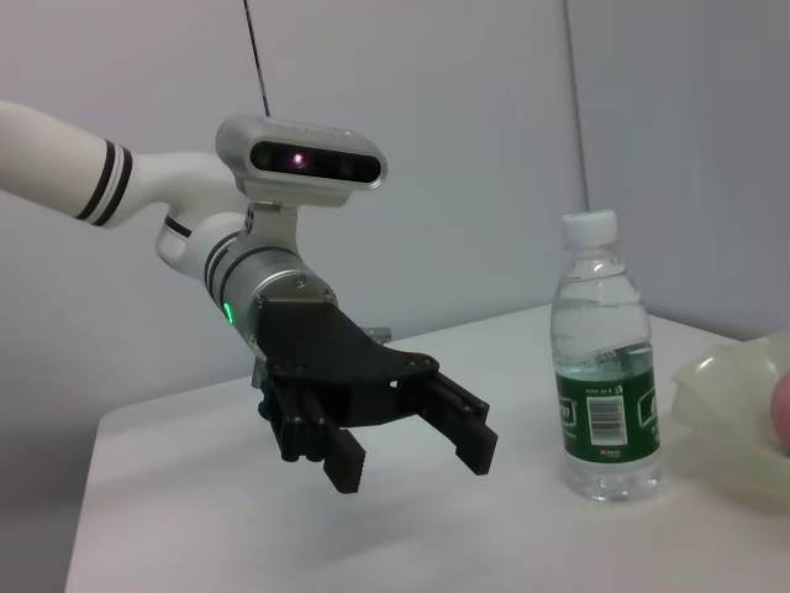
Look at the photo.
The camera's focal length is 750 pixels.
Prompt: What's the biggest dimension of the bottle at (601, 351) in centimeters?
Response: about 17.8 cm

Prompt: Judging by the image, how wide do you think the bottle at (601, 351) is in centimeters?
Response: about 5.9 cm

